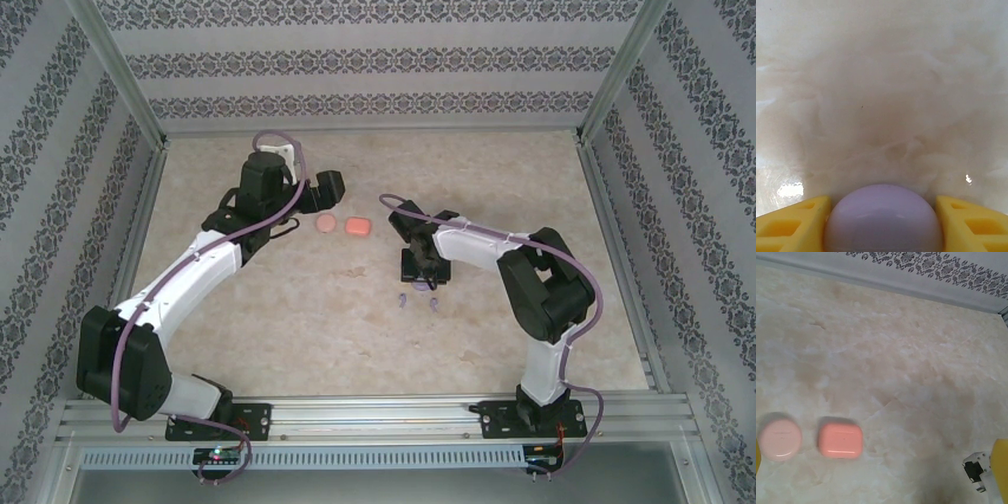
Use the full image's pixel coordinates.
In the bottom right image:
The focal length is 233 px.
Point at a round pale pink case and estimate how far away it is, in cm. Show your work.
Position in the image: (780, 438)
Opposite edges: (765, 425), (794, 454)
Apparent size = √((794 − 765)² + (454 − 425)²) = 41 px
True size ≈ 4.7 cm
Distance from the camera = focal length × true size ÷ apparent size = 233 × 4.7 ÷ 41 = 26.7 cm
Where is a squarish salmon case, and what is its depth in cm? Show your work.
Position in the image: (840, 441)
Opposite edges: (818, 439), (862, 441)
Apparent size = √((862 − 818)² + (441 − 439)²) = 44 px
True size ≈ 5.9 cm
Distance from the camera = focal length × true size ÷ apparent size = 233 × 5.9 ÷ 44 = 31.2 cm
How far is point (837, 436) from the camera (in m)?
0.30
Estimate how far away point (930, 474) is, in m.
0.36
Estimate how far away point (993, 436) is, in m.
0.46
